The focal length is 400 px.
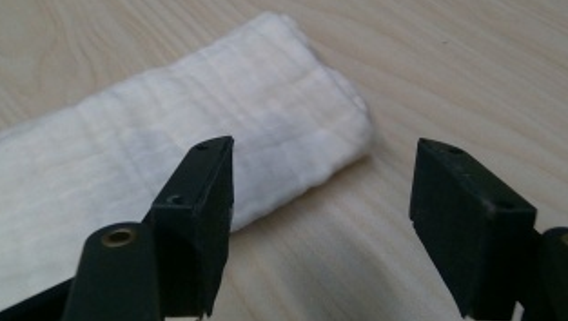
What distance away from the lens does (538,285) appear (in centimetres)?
6.6

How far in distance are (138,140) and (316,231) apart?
0.257ft

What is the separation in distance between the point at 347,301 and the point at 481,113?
0.310 ft

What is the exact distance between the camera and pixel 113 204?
143 mm

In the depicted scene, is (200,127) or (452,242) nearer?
(452,242)

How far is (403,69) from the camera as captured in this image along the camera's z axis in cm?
17.2

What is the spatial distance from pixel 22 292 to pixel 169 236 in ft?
0.310

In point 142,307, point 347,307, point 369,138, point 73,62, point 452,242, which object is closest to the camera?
point 142,307

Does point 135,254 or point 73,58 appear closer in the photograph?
point 135,254

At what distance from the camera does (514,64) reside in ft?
0.566

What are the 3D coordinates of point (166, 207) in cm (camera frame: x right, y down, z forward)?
(-2.0, 0.8, 6.7)

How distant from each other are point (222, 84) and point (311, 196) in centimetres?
6.0

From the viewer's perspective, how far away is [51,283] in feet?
0.428

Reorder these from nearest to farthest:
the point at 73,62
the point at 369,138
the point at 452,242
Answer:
the point at 452,242, the point at 369,138, the point at 73,62

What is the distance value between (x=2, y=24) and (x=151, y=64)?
8.6 cm

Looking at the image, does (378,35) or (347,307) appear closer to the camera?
(347,307)

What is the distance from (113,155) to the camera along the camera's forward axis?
0.504ft

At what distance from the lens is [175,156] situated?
15.2cm

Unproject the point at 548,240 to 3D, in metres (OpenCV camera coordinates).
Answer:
(0.044, 0.013, 0.066)

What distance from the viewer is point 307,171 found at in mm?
147

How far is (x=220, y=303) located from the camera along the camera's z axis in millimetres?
127

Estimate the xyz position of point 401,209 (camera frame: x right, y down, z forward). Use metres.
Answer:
(0.042, 0.017, 0.141)

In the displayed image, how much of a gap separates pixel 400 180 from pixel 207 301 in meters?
0.095
